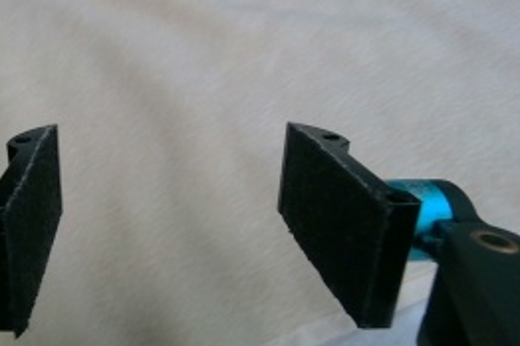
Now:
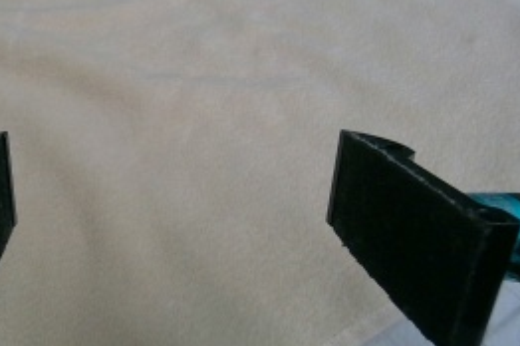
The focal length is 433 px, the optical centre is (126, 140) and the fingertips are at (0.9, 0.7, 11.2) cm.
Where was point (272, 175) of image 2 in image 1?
[363, 113]
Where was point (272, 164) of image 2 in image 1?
[364, 101]
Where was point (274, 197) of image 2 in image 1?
[365, 134]
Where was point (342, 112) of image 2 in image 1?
[442, 57]
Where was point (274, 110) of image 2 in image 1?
[367, 49]
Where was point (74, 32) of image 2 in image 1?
out of view
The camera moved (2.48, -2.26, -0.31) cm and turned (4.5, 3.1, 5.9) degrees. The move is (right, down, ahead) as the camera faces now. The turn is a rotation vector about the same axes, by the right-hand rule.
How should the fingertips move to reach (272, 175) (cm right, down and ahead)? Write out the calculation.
Match in image 1: (363, 113)
Lens distortion: small
Without the rotation = (363, 113) rotated by (-4.5, -3.1, -5.9) degrees = (330, 125)
Disparity in x = 330 - 272 = 58 px
Pixels from centre = 330 - 126 = 204 px
Depth = (focal length * move right - pixels from centre * move ahead) / disparity = (433 * 2.48 - 204 * (-0.31)) / 58 = (1073.84 - (-63.24)) / 58 = 1137.08 / 58 = 19.6 cm
Right of the camera = (x - centre x) * depth / focal length = (272 - 126) * 19.6 / 433 = 6.6 cm
Down from the camera = (y - centre y) * depth / focal length = (175 - 140) * 19.6 / 433 = 1.6 cm
From the fingertips = (right, down, depth) - fingertips = (6.6, 1.6, 19.6) - (0.9, 0.7, 11.2) = (5.7, 0.9, 8.4) cm
Would the fingertips close on that exact spot? no
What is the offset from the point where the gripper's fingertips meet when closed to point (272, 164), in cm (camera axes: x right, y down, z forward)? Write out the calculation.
Match in image 1: (364, 101)
Lens distortion: small
Without the rotation = (364, 101) rotated by (-4.5, -3.1, -5.9) degrees = (330, 113)
Disparity in x = 330 - 272 = 58 px
Pixels from centre = 330 - 126 = 204 px
Depth = (focal length * move right - pixels from centre * move ahead) / disparity = (433 * 2.48 - 204 * (-0.31)) / 58 = (1073.84 - (-63.24)) / 58 = 1137.08 / 58 = 19.6 cm
Right of the camera = (x - centre x) * depth / focal length = (272 - 126) * 19.6 / 433 = 6.6 cm
Down from the camera = (y - centre y) * depth / focal length = (164 - 140) * 19.6 / 433 = 1.1 cm
From the fingertips = (right, down, depth) - fingertips = (6.6, 1.1, 19.6) - (0.9, 0.7, 11.2) = (5.7, 0.4, 8.4) cm
Would the fingertips close on that exact spot? no
